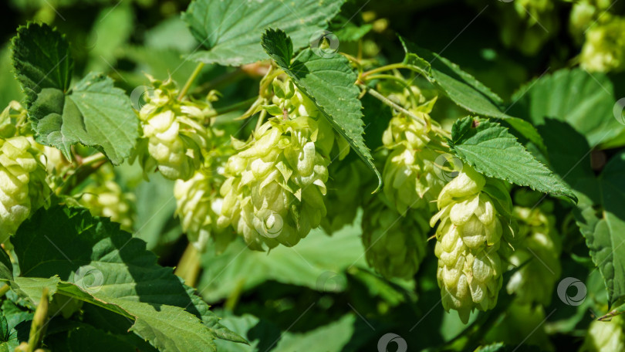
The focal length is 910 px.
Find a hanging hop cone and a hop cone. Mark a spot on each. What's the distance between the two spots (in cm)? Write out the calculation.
Hanging hop cone: pixel (279, 176), depth ~ 22.1 cm
Hop cone: pixel (470, 242), depth ~ 22.1 cm
Gap in the image plane ~ 4.9 cm
Depth gap = 22.1 - 22.1 = 0.0 cm
Straight-line distance = sqrt(gap in the image plane**2 + depth gap**2) = sqrt(4.9**2 + 0.0**2) = 4.9 cm
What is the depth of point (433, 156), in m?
0.235
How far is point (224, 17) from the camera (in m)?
0.267
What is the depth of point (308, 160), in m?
0.218
